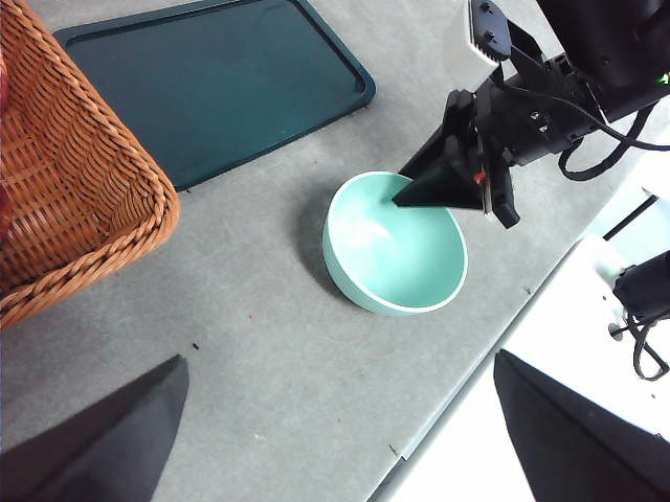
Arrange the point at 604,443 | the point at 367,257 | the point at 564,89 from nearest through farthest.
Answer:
the point at 604,443 → the point at 564,89 → the point at 367,257

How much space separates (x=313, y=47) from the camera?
494mm

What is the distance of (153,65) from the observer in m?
0.402

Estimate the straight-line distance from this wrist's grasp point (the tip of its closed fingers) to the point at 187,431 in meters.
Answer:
0.216

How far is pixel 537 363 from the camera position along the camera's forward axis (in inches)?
17.15

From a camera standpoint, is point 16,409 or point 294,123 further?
point 294,123

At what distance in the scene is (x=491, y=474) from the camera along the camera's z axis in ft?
1.210

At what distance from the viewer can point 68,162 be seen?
0.319 metres

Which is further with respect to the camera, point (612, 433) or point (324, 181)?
point (324, 181)

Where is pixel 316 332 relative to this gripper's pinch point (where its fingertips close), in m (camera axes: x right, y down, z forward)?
(-0.021, 0.032, 0.239)

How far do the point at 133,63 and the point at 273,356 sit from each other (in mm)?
268

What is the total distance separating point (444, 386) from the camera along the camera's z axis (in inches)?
15.25

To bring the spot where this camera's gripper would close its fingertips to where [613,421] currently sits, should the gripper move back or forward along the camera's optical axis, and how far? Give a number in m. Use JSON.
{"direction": "back", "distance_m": 0.038}

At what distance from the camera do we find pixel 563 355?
453mm

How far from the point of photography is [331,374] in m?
0.352

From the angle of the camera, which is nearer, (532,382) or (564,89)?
(532,382)

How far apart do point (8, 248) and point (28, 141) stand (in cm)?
8.1

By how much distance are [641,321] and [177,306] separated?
1.504 feet

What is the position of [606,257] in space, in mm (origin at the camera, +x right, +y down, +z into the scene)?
(300, 7, 545)

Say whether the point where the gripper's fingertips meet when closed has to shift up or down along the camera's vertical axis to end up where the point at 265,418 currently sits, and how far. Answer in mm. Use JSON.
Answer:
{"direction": "down", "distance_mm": 83}

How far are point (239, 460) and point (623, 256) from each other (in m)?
0.485

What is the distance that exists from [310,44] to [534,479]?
1.568 ft

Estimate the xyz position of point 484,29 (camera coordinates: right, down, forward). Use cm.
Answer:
(7.9, -12.4, 26.6)

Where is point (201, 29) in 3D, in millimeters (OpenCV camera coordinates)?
(-130, -205, 441)

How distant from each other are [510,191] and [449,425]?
186 mm

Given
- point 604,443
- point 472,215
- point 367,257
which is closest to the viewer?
point 604,443

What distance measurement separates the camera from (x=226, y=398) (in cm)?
31.5
